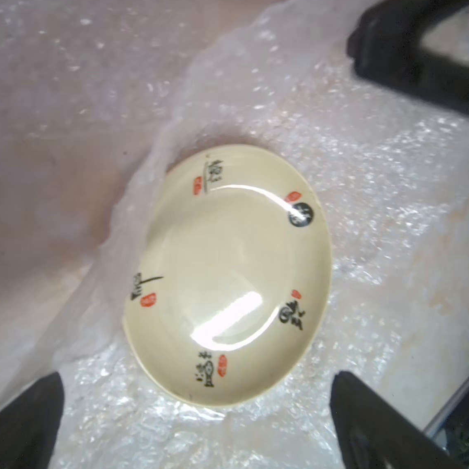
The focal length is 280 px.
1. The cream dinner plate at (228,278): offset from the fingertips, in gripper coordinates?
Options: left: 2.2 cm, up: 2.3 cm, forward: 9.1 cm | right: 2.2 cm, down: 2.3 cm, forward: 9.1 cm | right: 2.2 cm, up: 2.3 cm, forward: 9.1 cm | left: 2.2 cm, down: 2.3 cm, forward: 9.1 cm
right: 2.2 cm, down: 2.3 cm, forward: 9.1 cm
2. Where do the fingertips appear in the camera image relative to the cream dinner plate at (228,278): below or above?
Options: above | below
below
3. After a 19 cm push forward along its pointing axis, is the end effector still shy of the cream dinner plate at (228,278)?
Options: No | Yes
No
